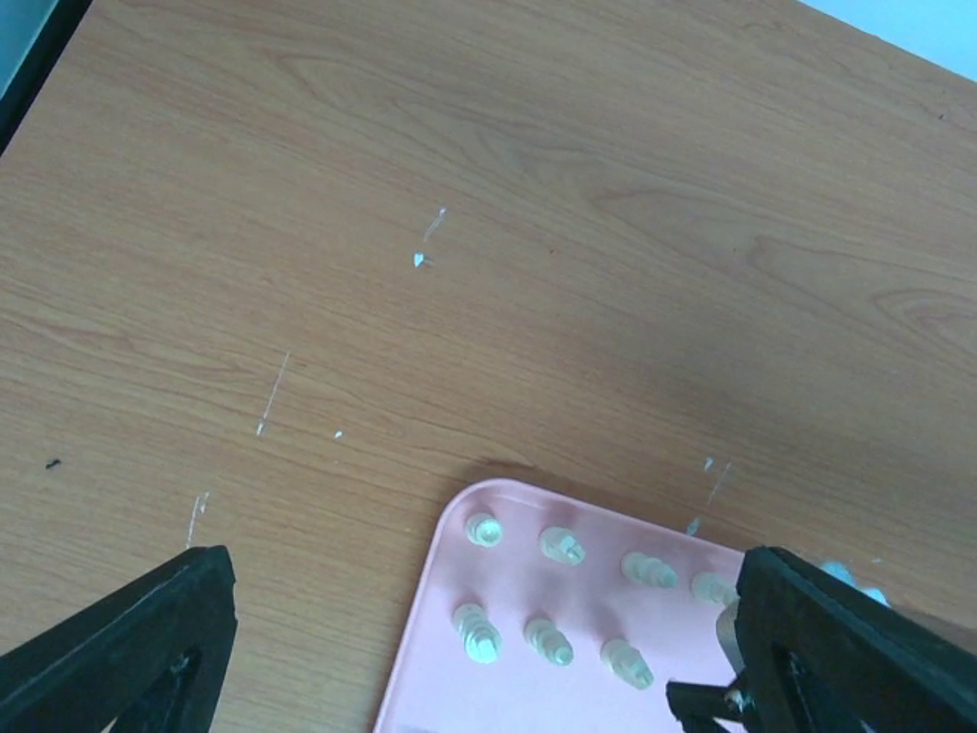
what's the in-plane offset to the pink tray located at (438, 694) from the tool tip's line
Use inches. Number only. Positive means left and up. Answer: (0.9, -8.0)
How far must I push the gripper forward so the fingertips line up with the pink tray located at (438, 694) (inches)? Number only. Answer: 5.1
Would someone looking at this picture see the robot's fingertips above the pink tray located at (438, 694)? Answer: yes
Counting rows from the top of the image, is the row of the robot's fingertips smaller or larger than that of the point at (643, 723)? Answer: smaller
